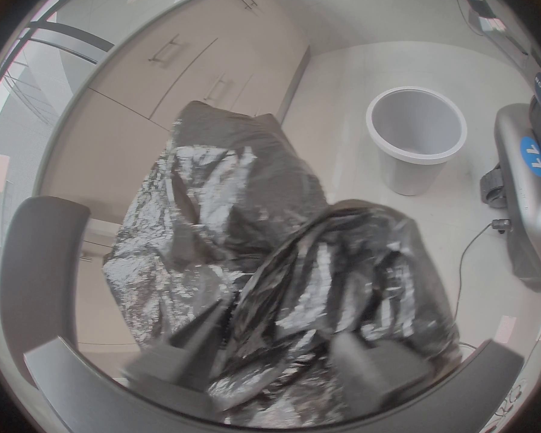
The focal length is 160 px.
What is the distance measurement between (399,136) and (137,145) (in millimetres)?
782

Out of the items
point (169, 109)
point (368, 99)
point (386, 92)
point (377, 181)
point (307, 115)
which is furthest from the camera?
point (307, 115)

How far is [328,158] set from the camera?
1.970ft

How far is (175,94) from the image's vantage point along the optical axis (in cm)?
36.3

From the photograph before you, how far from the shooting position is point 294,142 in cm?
74.1

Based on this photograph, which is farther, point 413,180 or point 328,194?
point 328,194

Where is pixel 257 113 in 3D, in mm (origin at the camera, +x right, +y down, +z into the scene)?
(-59, -473, 635)

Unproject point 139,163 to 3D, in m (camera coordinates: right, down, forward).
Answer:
(-0.370, -0.150, 0.348)

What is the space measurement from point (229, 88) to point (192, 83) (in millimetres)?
160

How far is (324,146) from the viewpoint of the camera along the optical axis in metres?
0.628

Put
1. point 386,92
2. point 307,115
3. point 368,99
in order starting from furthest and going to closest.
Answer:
point 307,115 → point 368,99 → point 386,92

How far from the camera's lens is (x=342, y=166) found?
55.3cm

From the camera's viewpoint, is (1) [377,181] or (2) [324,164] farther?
(2) [324,164]

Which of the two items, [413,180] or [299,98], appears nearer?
[413,180]

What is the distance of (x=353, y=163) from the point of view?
531 mm

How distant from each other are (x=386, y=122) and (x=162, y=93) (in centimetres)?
66.5

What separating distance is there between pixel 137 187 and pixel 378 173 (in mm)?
764

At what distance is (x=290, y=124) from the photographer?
0.799m

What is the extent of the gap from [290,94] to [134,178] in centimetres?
99.6

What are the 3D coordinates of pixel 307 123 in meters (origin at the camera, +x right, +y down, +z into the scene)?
(0.191, -0.482, 0.725)

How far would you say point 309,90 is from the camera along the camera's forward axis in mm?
801

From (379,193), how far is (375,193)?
0.013m

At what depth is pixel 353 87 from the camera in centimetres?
61.5
